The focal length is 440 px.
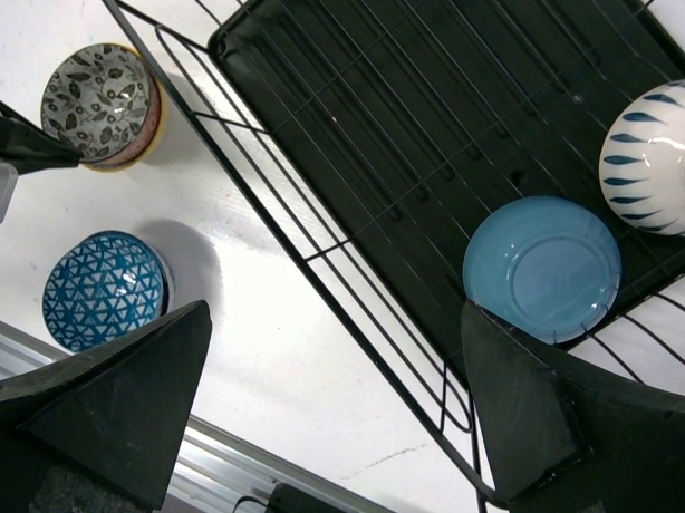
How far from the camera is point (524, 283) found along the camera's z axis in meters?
0.31

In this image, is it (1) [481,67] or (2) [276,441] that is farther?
(2) [276,441]

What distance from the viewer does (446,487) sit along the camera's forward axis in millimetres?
449

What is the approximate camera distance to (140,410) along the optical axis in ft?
0.34

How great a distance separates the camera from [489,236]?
0.33 m

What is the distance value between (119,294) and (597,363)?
0.47 m

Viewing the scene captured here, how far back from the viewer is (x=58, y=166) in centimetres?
39.2

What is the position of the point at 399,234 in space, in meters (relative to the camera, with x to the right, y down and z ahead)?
(0.053, -0.020, 0.401)

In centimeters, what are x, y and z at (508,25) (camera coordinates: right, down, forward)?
(14.1, -19.7, 36.7)

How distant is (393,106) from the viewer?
39.1cm

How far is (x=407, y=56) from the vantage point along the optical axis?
385 mm

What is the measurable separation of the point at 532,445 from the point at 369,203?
1.072ft

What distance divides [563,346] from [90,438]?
382 millimetres

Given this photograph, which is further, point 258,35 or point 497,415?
point 258,35

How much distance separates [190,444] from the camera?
0.50 meters

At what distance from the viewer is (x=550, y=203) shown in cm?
32.0

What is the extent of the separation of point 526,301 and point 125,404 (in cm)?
28.5

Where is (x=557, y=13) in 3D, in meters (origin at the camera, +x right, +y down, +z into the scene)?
(0.178, -0.202, 0.358)

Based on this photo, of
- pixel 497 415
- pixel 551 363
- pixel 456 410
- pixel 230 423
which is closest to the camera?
pixel 551 363

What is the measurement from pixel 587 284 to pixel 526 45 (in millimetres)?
209

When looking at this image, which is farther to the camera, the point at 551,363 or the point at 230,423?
the point at 230,423

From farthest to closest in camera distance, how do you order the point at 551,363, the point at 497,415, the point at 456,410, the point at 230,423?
the point at 230,423 → the point at 456,410 → the point at 497,415 → the point at 551,363

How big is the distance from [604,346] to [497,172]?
179mm
